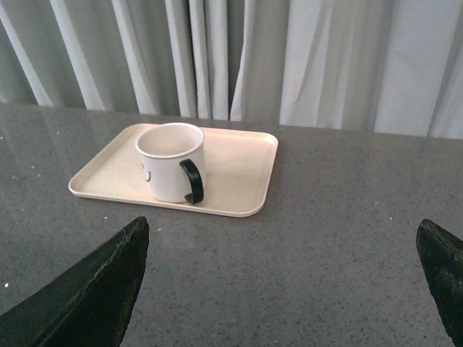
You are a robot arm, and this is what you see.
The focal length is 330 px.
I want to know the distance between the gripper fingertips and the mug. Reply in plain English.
43.1 cm away.
